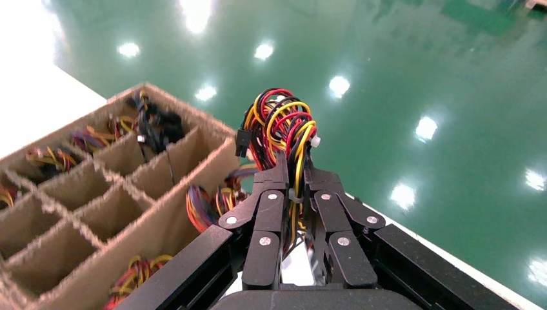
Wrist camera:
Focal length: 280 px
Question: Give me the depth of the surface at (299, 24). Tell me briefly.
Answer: Looking through the camera, the surface at (299, 24) is about 3148mm away.

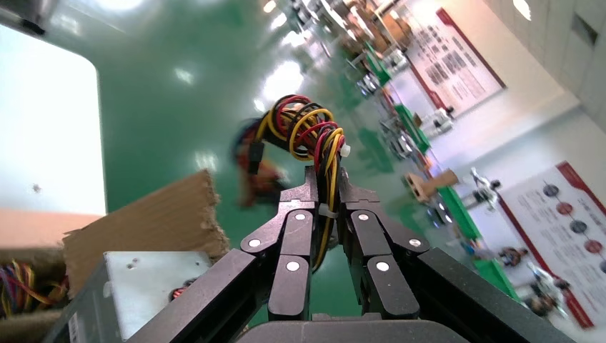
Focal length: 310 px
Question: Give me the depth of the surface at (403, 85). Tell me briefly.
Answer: Looking through the camera, the surface at (403, 85) is about 8266mm away.

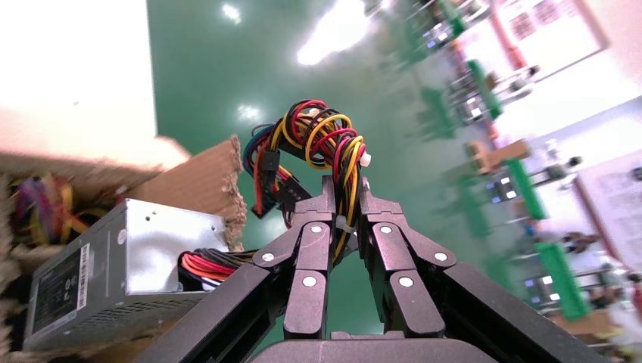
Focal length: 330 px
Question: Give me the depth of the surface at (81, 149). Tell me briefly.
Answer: Looking through the camera, the surface at (81, 149) is about 347mm away.

